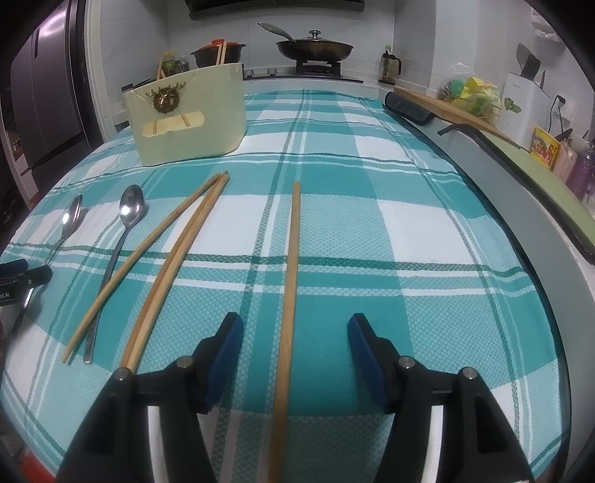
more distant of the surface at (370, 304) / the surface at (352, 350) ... The surface at (370, 304)
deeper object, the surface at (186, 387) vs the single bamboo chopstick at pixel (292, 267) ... The single bamboo chopstick at pixel (292, 267)
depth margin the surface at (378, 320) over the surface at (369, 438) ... 4.4 cm
